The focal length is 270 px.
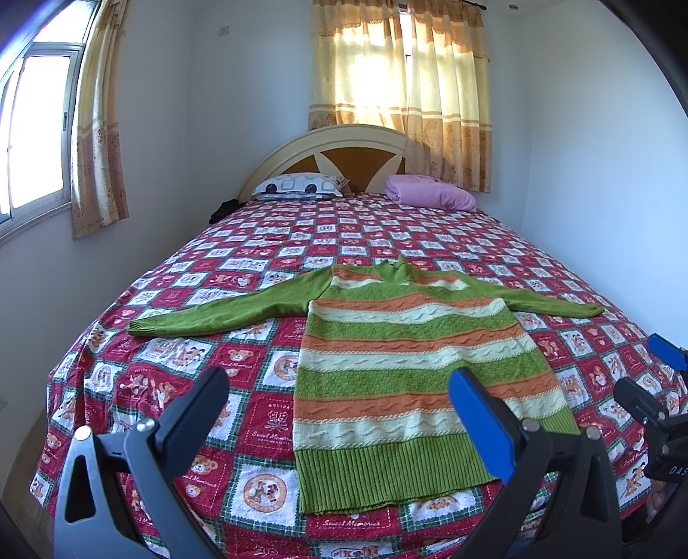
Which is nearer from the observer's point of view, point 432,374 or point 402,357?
point 432,374

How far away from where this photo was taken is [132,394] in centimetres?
28.7

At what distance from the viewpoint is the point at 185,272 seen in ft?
2.162

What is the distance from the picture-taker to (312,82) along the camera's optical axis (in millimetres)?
1496

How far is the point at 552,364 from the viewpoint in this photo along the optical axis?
326mm

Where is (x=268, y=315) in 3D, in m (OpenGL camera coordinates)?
(-0.124, -0.042, -0.477)

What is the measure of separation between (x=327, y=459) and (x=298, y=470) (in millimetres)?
34

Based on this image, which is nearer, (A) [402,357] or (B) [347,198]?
(A) [402,357]

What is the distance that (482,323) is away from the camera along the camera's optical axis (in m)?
0.424

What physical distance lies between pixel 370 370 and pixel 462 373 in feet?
0.876

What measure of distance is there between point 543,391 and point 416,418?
215 millimetres

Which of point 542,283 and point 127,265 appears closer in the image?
point 542,283

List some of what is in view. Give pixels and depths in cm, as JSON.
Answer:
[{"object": "patterned pillow", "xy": [297, 186], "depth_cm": 158.0}, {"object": "red patchwork cover", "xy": [180, 357], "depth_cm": 37.3}, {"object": "headboard", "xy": [336, 155], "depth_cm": 177.3}, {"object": "pink pillow", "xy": [430, 198], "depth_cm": 143.1}]

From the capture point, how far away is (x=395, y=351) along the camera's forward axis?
0.391 m

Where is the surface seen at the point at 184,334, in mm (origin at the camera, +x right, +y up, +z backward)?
(-270, -74, -412)

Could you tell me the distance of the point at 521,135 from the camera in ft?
5.220

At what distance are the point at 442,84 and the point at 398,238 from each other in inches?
63.19

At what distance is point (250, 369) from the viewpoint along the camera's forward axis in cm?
36.1
